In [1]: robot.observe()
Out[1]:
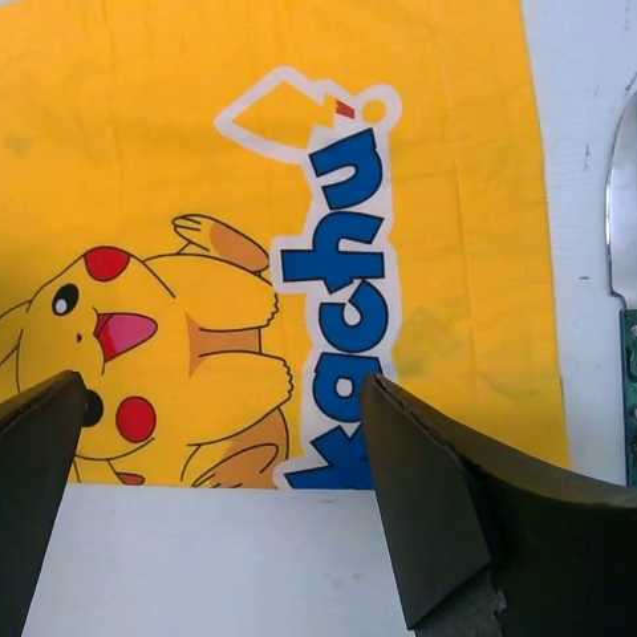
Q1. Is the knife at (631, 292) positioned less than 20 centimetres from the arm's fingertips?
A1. no

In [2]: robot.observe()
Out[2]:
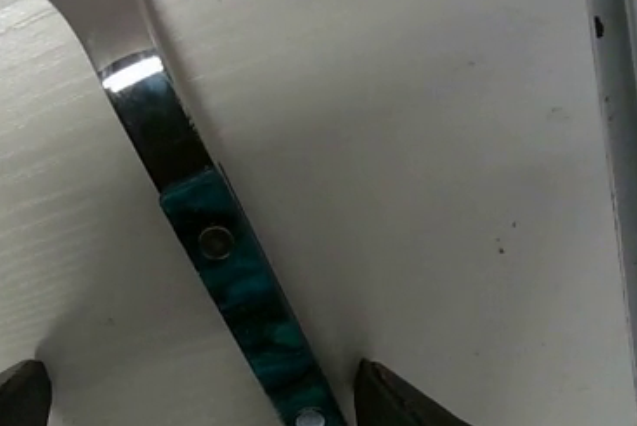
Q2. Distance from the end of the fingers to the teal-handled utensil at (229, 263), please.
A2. 3.0 centimetres

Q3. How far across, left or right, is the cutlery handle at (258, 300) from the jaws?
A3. right 1.2 centimetres

